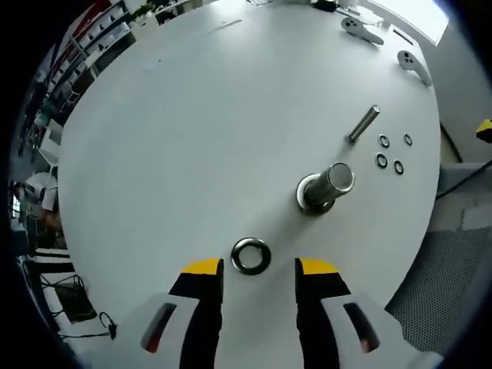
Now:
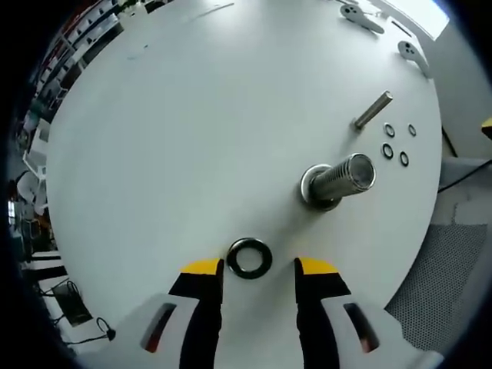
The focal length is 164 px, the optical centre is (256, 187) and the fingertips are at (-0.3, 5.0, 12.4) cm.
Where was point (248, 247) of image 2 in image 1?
[249, 245]
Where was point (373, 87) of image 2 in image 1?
[370, 99]
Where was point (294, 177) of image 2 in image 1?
[293, 184]
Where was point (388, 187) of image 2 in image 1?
[383, 193]
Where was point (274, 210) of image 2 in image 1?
[274, 213]
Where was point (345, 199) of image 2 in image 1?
[337, 203]
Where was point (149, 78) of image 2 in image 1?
[162, 90]
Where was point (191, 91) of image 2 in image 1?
[201, 106]
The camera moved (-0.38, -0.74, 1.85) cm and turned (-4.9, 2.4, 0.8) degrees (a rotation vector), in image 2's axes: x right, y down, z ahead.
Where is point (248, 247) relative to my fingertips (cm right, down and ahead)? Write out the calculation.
In image 1: (249, 245)
Lens distortion: small
Without the rotation = (249, 245) rotated by (4.9, -2.4, -0.8) degrees = (243, 230)
Parallax in y = 230 - 247 = -17 px
Pixels from centre = 230 - 187 = 43 px
Depth = (focal length * move down - pixels from centre * move ahead) / parallax = (164 * (-0.74) - 43 * 1.85) / (-17) = (-121.36 - 79.55) / (-17) = -200.91 / (-17) = 11.8 cm
Right of the camera ≈ -0.6 cm
Down from the camera ≈ 4.5 cm
Offset = (right, down, depth) - fingertips = (-0.6, 4.5, 11.8) - (-0.3, 5.0, 12.4) = (-0.3, -0.5, -0.6) cm
Between the fingers? yes
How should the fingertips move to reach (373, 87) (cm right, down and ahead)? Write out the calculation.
In image 1: (370, 99)
Lens distortion: too large to triangulate
Estimated depth ≈ 15.2 cm
Right of the camera ≈ 16.4 cm
Down from the camera ≈ -14.1 cm
Offset = (right, down, depth) - fingertips = (16.4, -14.1, 15.2) - (-0.3, 5.0, 12.4) = (16.7, -19.1, 2.8) cm
Between the fingers? no
